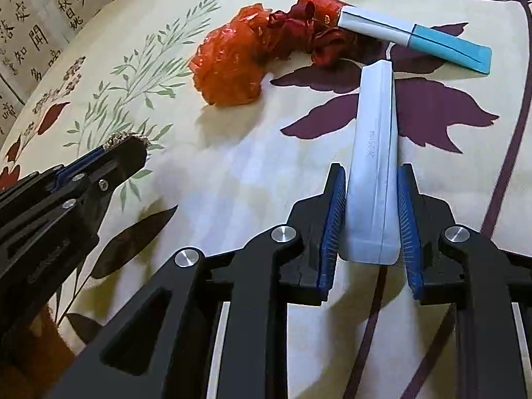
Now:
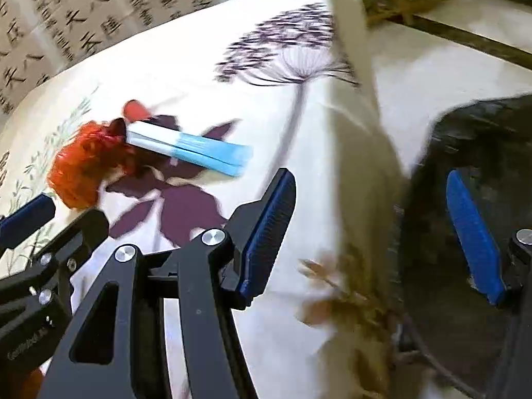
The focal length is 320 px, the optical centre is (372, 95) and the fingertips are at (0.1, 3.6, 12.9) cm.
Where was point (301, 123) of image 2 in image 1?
out of view
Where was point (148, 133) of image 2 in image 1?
[369, 17]
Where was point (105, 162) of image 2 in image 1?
[274, 52]
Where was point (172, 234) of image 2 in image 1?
[414, 132]
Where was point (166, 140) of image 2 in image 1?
[397, 26]
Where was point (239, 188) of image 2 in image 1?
[494, 85]
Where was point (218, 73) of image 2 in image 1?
out of view
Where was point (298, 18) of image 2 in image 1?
out of view
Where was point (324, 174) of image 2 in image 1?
out of view
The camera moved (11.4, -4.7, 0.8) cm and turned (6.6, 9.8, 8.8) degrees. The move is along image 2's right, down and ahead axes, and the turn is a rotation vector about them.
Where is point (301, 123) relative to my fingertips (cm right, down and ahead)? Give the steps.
Match in image 1: out of view, so can't triangulate
Estimated depth: about 19.5 cm
Right of the camera = (x - centre x) * depth / focal length = (301 - 372) * 19.5 / 320 = -4.3 cm
Down from the camera = (y - centre y) * depth / focal length = (123 - 95) * 19.5 / 320 = 1.7 cm
From the fingertips = (right, down, depth) - fingertips = (-4.3, 1.7, 19.5) - (0.1, 3.6, 12.9) = (-4.4, -1.9, 6.6) cm
Would closing now pinch that exact spot? no
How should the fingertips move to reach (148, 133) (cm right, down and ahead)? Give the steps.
Match in image 1: (369, 17)
Lens distortion: too large to triangulate
Estimated depth: about 17.6 cm
Right of the camera: about -15.2 cm
Down from the camera: about 2.5 cm
From the fingertips = (right, down, depth) - fingertips = (-15.2, 2.5, 17.6) - (0.1, 3.6, 12.9) = (-15.3, -1.1, 4.7) cm
Would closing now pinch that exact spot? no
